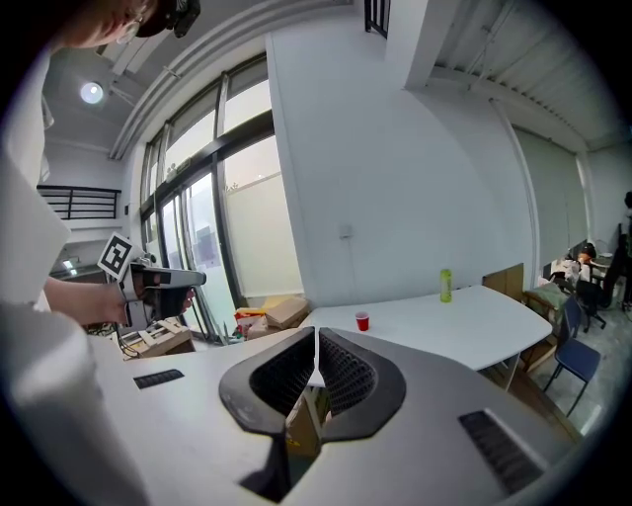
From the viewpoint of this photo, the point at (339,289) is 103.6 cm away.
The point at (243,129) is at a depth of 121.4 cm.
In the comparison between the point at (310,130) and the point at (236,337), the closer to the camera is the point at (310,130).
Judging by eye, the point at (210,151) is 131.0 cm from the camera.
The point at (341,201) sits 96.4 cm from the camera.
The point at (279,381) sits 6.6 cm from the camera.
The point at (243,129) and the point at (279,381) sit about 197.3 cm from each other.
